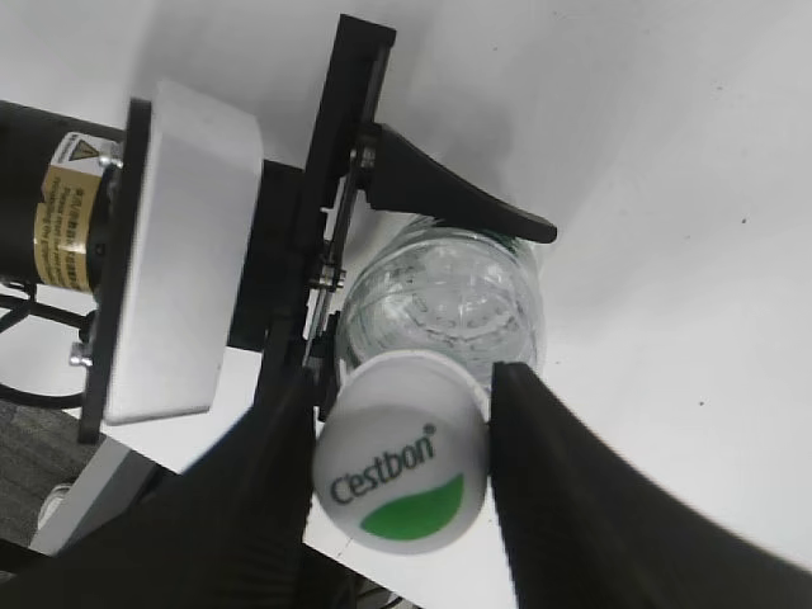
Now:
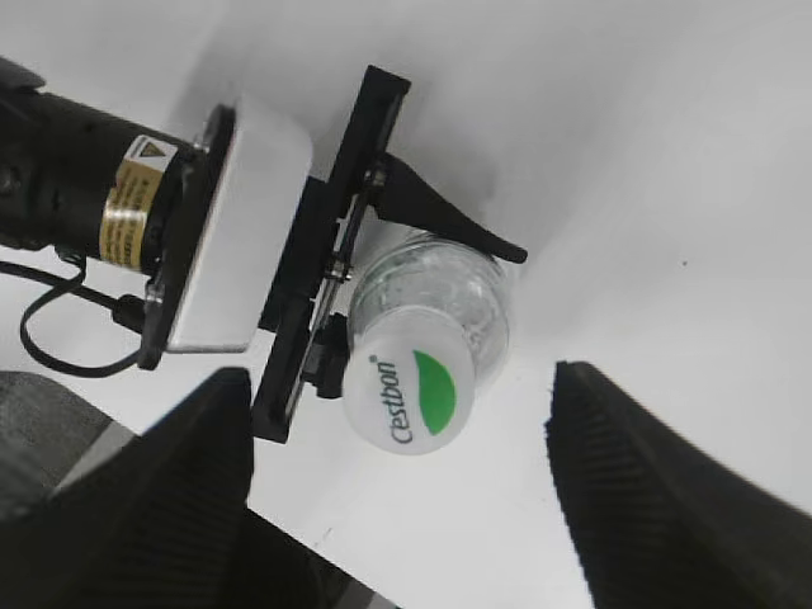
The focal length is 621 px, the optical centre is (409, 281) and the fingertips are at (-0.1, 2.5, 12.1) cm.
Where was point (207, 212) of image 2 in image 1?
[129, 251]
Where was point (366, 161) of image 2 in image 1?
[350, 136]
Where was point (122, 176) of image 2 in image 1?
[50, 188]
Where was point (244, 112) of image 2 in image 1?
[160, 108]
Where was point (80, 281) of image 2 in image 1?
[35, 301]
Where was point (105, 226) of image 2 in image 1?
[39, 250]
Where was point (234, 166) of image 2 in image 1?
[153, 187]
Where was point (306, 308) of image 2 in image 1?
[294, 324]
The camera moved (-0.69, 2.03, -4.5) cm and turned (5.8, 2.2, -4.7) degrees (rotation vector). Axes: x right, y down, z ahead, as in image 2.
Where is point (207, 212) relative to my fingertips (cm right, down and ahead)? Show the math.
In image 1: (129, 251)
Lens distortion: small
With the camera's turn undone = (129, 251) rotated by (-5.8, -2.2, 4.7) degrees = (101, 290)
Shift in x = 101 - 207 = -106 px
Pixels from centre = 101 - 409 = -308 px
Depth = (focal length * move right - pixels from centre * move ahead) / shift = (621 * (-0.69) - (-308) * (-4.5)) / (-106) = (-428.49 - 1386) / (-106) = -1814.49 / (-106) = 17.1 cm
Right of the camera = (x - centre x) * depth / focal length = (207 - 409) * 17.1 / 621 = -5.6 cm
Down from the camera = (y - centre y) * depth / focal length = (212 - 281) * 17.1 / 621 = -1.9 cm
Offset = (right, down, depth) - fingertips = (-5.6, -1.9, 17.1) - (-0.1, 2.5, 12.1) = (-5.5, -4.4, 5.0) cm
Would closing now pinch that exact spot? no
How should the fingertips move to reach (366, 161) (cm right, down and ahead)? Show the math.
In image 1: (350, 136)
Lens distortion: small
With the camera's turn undone = (350, 136) rotated by (-5.8, -2.2, 4.7) degrees = (337, 195)
Shift in y = 195 - 161 = 34 px
Pixels from centre = 195 - 281 = -86 px
Depth = (focal length * move down - pixels from centre * move ahead) / shift = (621 * 2.03 - (-86) * (-4.5)) / 34 = (1260.63 - 387) / 34 = 873.63 / 34 = 25.7 cm
Right of the camera = (x - centre x) * depth / focal length = (366 - 409) * 25.7 / 621 = -1.8 cm
Down from the camera = (y - centre y) * depth / focal length = (161 - 281) * 25.7 / 621 = -5.0 cm
Offset = (right, down, depth) - fingertips = (-1.8, -5.0, 25.7) - (-0.1, 2.5, 12.1) = (-1.7, -7.5, 13.6) cm
Would closing now pinch that exact spot? no
